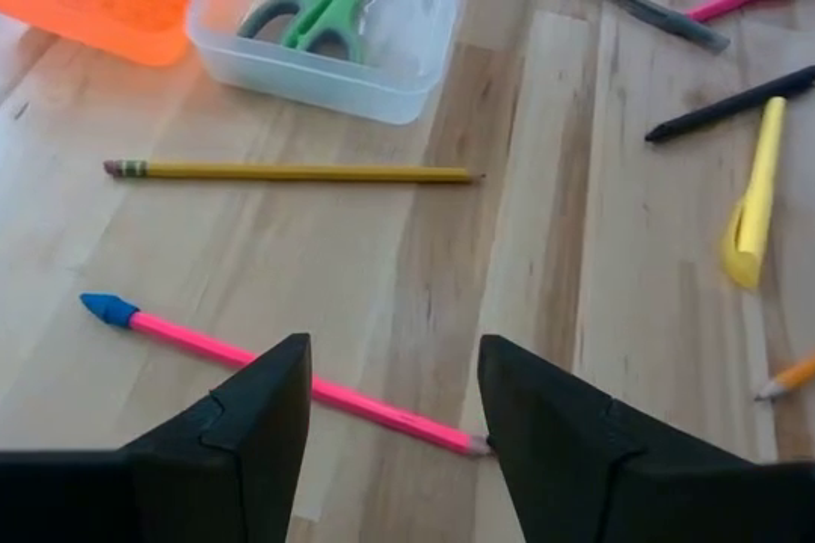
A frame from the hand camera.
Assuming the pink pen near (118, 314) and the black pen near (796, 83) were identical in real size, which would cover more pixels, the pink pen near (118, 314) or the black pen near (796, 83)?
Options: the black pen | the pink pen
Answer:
the pink pen
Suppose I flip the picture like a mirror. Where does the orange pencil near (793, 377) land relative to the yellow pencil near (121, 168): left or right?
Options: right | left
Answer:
left
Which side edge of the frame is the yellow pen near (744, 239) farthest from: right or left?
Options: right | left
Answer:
left
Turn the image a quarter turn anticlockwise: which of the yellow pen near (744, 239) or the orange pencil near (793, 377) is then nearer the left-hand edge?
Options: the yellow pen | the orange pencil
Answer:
the yellow pen
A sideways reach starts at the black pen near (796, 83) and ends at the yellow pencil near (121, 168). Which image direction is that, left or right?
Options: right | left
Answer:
left
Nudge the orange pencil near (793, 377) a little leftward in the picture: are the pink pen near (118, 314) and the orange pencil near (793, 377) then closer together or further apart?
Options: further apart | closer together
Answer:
closer together
